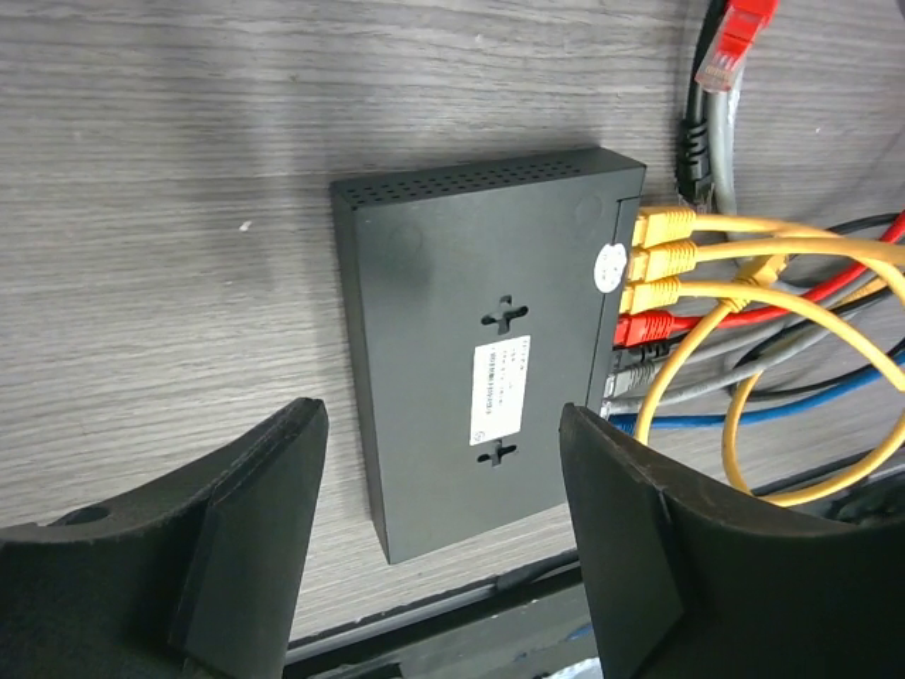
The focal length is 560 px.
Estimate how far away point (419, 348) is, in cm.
18.0
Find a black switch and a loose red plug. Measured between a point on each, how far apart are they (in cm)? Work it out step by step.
Black switch: at (481, 340), depth ~ 18.9 cm
Loose red plug: at (736, 34), depth ~ 17.0 cm
Gap across the image ~ 12.2 cm
Depth gap = 18.9 - 17.0 = 1.9 cm
Total distance = sqrt(gap across the image**2 + depth gap**2) = sqrt(12.2**2 + 1.9**2) = 12.3 cm
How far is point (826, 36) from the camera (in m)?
0.213
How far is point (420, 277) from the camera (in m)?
0.167
